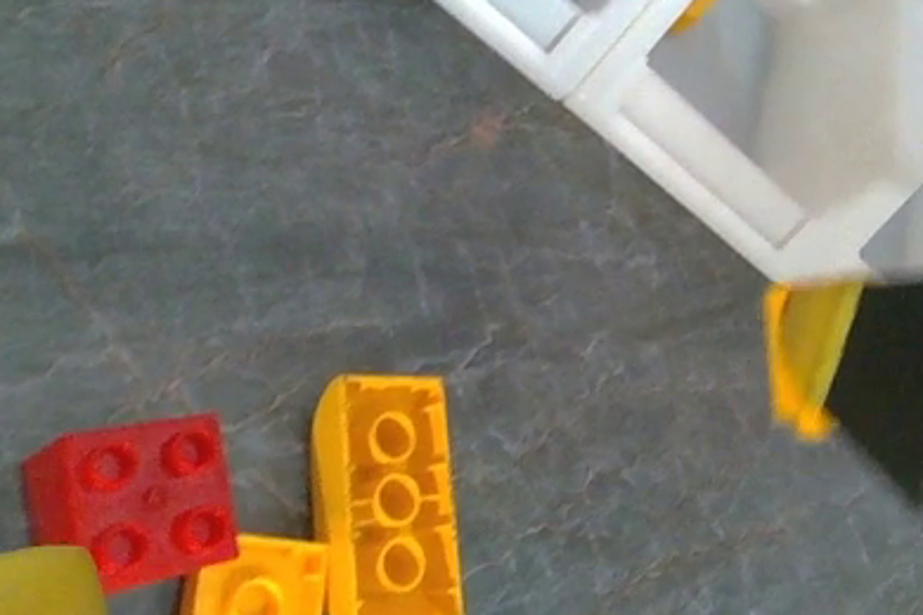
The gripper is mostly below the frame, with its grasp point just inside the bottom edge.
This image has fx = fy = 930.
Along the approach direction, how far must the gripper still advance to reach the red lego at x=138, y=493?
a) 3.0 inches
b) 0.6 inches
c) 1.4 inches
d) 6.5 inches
a

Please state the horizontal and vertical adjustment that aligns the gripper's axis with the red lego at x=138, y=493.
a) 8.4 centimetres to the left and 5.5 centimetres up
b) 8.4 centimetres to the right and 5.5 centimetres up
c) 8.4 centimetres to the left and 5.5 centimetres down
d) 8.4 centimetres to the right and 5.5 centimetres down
c

